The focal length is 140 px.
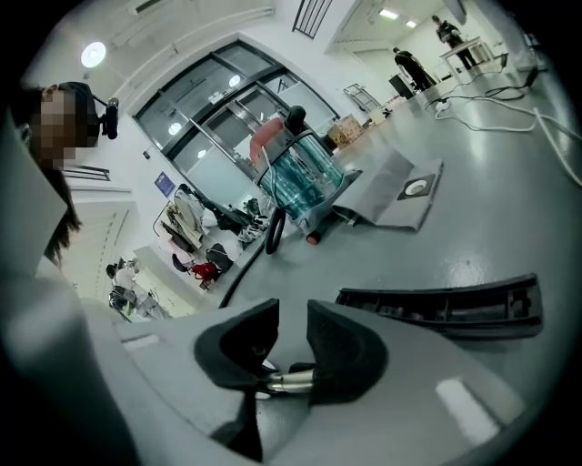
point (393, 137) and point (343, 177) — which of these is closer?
point (343, 177)

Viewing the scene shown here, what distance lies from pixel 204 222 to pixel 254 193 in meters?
1.21

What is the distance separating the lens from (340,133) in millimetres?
2418

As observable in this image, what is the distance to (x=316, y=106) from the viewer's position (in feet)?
8.68

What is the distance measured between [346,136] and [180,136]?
3527 millimetres

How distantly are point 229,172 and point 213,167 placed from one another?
37.3cm

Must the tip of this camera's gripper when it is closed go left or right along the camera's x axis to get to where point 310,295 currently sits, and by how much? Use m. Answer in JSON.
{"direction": "right", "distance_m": 0.056}

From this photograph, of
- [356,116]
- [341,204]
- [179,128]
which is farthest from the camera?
[356,116]

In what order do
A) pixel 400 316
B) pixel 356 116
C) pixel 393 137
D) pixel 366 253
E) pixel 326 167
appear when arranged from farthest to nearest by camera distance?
pixel 356 116
pixel 393 137
pixel 326 167
pixel 366 253
pixel 400 316

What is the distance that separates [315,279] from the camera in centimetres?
37.0

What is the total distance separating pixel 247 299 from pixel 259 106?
362.4 centimetres

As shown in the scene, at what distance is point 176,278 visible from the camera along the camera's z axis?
2216 millimetres

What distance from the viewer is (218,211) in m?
2.15

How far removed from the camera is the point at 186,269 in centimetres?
201.3

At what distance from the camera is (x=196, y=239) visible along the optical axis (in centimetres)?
193.0

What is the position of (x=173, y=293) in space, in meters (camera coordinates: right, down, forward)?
(-2.158, 1.095, 1.930)

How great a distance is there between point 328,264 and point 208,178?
3055 millimetres

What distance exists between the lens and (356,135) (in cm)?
242.0

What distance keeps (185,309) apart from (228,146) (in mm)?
3347

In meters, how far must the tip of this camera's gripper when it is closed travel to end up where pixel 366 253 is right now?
0.26

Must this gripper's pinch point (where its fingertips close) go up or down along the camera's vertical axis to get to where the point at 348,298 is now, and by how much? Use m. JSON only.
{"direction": "down", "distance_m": 0.057}

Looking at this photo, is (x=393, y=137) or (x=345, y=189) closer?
(x=345, y=189)

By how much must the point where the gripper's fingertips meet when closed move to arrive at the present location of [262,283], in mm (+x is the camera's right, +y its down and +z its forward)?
(-131, 183, 515)

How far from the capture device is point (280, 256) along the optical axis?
70.0cm

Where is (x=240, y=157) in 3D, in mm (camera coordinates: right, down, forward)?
(-1043, -1549, 2514)

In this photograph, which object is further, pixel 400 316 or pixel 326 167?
pixel 326 167

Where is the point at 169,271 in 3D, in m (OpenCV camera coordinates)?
(-2.456, 0.769, 2.181)
